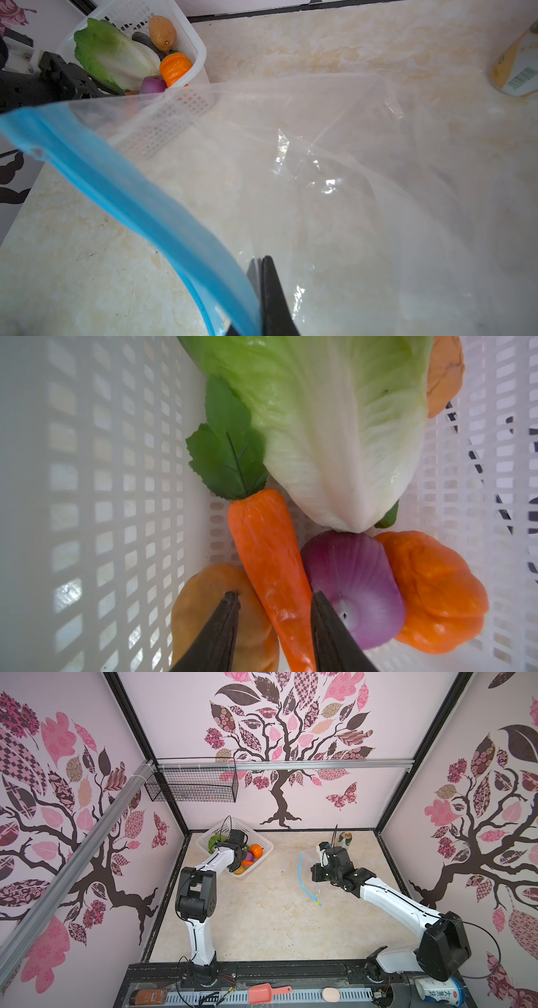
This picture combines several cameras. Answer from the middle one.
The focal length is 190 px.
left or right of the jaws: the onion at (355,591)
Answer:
right
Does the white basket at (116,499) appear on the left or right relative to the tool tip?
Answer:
left
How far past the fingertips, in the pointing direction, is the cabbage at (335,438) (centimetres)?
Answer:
about 2.2cm
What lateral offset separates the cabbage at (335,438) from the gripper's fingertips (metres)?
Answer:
right: 0.028m
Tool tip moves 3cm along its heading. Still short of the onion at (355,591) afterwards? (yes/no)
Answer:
no
